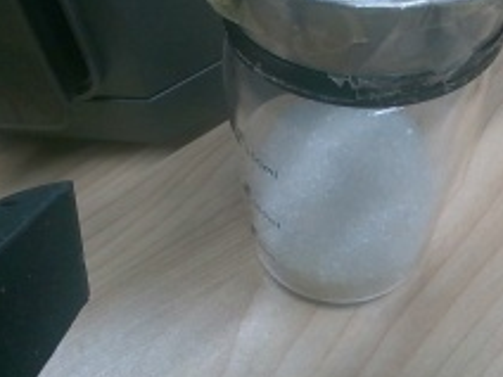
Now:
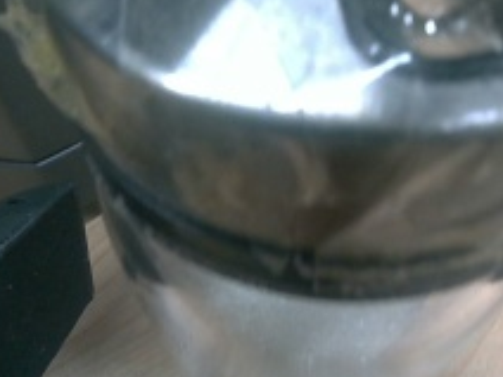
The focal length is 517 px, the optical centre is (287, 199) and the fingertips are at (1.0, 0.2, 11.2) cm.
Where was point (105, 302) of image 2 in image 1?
[194, 205]
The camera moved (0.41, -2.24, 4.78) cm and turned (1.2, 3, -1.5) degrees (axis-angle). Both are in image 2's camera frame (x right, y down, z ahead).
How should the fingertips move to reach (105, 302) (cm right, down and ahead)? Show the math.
Match in image 1: (194, 205)
Lens distortion: small
With the camera's turn undone = (194, 205) rotated by (-1.2, -3, 1.5) degrees = (165, 213)
Shift in y = 213 - 302 = -89 px
Pixels from centre = 213 - 199 = 14 px
Depth = (focal length * move down - pixels from centre * move ahead) / shift = (517 * (-2.24) - 14 * 4.78) / (-89) = (-1158.08 - 66.92) / (-89) = -1225 / (-89) = 13.8 cm
Right of the camera = (x - centre x) * depth / focal length = (105 - 287) * 13.8 / 517 = -4.9 cm
Down from the camera = (y - centre y) * depth / focal length = (302 - 199) * 13.8 / 517 = 2.7 cm
From the fingertips = (right, down, depth) - fingertips = (-4.9, 2.7, 13.8) - (1.0, 0.2, 11.2) = (-5.9, 2.5, 2.6) cm
Between the fingers? no
